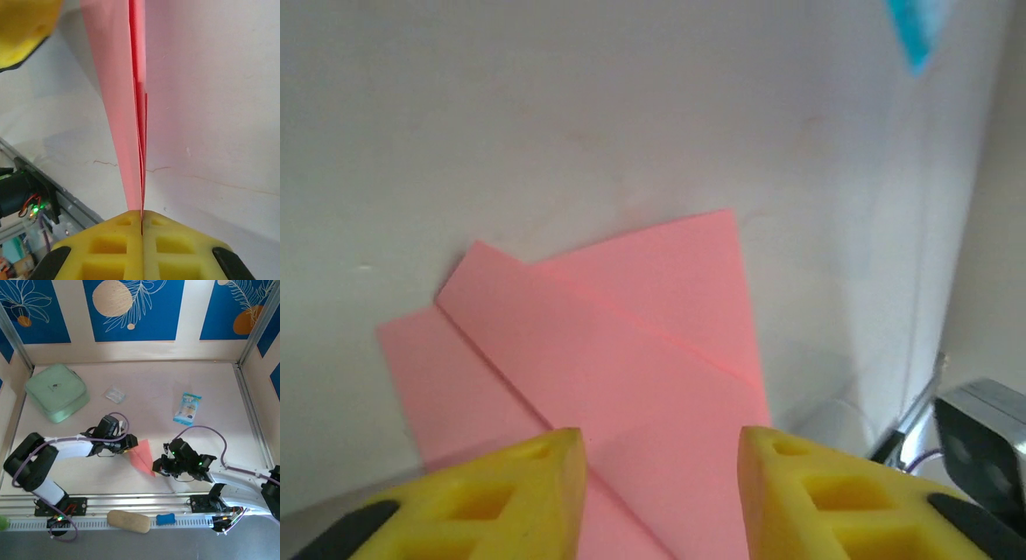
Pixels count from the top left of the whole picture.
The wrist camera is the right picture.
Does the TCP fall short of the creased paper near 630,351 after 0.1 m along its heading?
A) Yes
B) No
B) No

